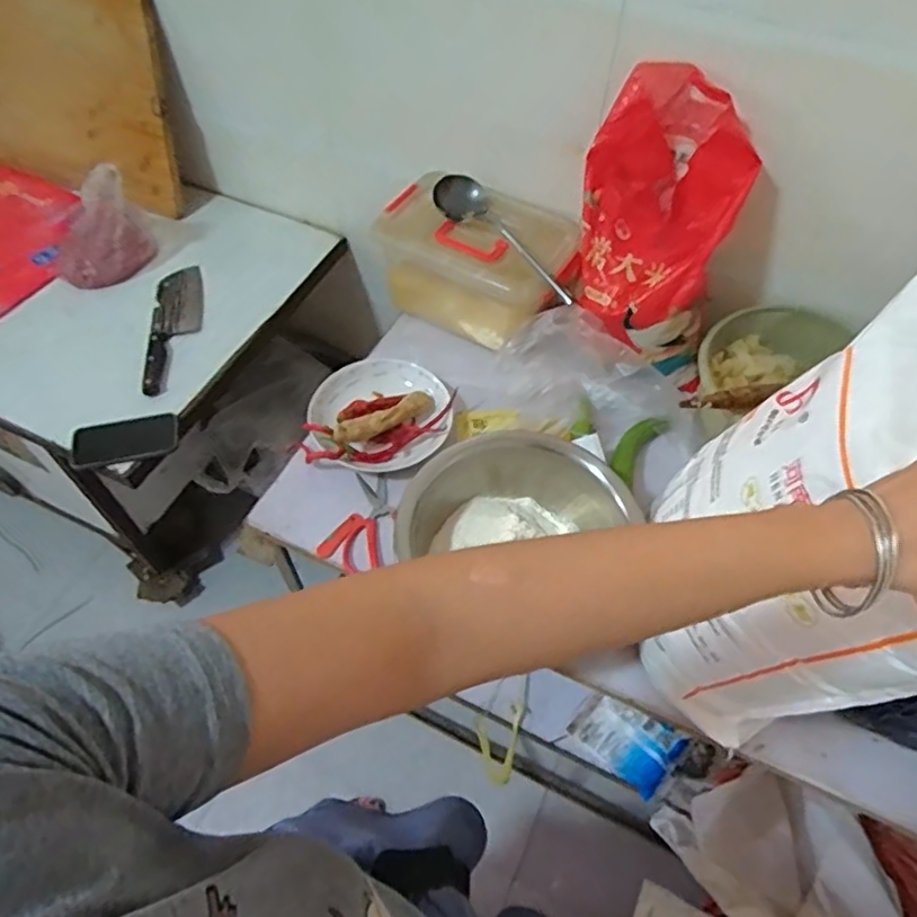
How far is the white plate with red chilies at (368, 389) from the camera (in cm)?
92.3
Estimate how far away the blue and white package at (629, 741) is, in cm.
106.6
